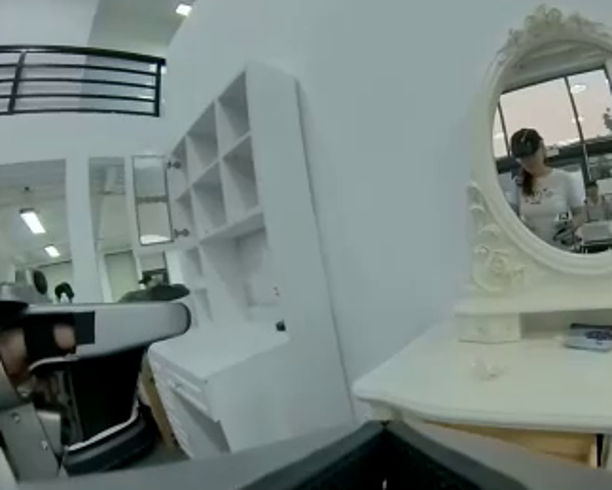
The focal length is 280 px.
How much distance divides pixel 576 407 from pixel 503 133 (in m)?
0.697

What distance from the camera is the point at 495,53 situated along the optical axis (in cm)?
59.8

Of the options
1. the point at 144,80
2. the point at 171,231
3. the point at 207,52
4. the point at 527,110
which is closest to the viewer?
the point at 527,110

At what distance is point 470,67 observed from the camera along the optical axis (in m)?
0.696

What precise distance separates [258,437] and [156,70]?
3.881 m

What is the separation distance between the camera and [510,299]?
0.597 metres

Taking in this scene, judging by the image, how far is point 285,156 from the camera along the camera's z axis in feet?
3.948

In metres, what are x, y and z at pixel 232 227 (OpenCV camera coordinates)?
(-0.352, -0.083, 1.400)

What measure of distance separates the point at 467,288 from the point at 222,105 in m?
1.346

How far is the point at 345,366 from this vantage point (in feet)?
4.000

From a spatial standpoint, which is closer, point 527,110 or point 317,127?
point 527,110

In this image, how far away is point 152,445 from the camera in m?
1.671

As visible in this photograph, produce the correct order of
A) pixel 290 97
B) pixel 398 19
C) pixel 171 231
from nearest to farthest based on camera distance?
pixel 398 19, pixel 290 97, pixel 171 231

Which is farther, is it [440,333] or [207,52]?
[207,52]

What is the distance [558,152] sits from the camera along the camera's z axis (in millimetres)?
541

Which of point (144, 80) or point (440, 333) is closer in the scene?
point (440, 333)

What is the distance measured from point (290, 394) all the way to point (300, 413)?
0.103m

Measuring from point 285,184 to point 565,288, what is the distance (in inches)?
41.00

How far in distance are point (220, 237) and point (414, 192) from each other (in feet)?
3.629

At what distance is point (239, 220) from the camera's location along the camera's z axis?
125.9 centimetres

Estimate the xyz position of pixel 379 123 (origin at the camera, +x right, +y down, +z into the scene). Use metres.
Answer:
(0.246, -0.438, 0.968)

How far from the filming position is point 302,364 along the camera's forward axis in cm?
110.2

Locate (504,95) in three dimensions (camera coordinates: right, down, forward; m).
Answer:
(0.517, -0.436, 0.626)
